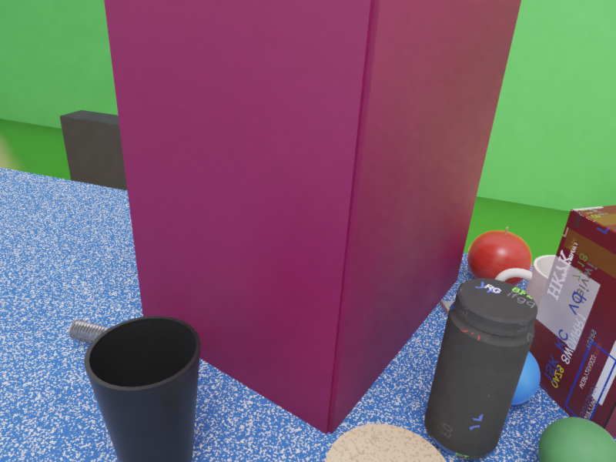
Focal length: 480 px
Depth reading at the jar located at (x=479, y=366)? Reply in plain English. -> About 34.3 cm from the camera.
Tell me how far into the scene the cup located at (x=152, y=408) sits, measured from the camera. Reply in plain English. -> 30.4 cm from the camera.
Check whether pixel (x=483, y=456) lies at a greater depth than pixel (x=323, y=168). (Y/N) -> Y
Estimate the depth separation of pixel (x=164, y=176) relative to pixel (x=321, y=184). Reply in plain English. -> Roughly 9.4 cm farther from the camera.
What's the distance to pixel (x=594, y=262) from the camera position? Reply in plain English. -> I'd say 39.6 cm.
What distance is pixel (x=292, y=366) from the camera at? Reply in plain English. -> 39.9 cm or so.
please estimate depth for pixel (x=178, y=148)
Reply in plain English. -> I'd say 38.7 cm.
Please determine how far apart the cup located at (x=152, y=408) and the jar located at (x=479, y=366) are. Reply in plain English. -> roughly 22.7 cm
